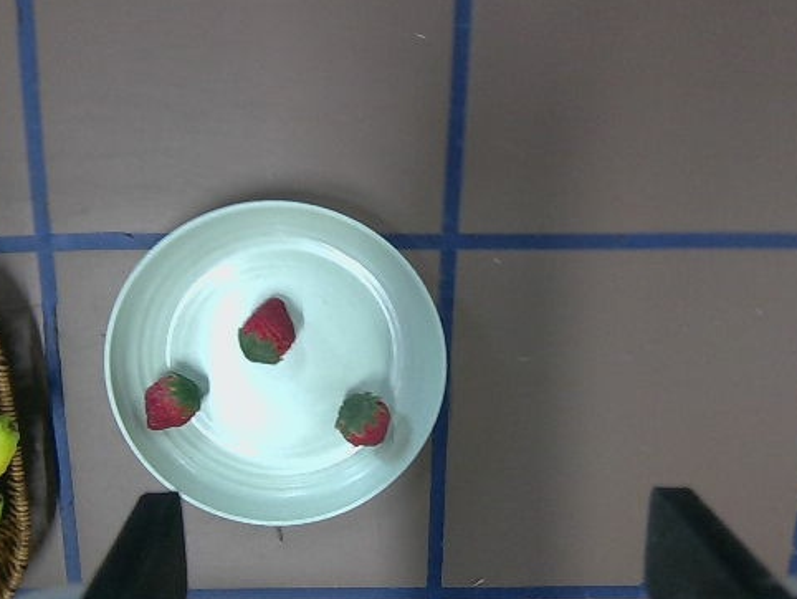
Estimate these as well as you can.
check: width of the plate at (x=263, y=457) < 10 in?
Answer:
Yes.
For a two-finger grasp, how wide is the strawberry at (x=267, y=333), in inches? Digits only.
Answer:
1.4
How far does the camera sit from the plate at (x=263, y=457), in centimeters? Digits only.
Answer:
48.1
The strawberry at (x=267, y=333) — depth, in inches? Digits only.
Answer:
17.1
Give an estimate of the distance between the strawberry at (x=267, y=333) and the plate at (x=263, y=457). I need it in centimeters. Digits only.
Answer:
9.1
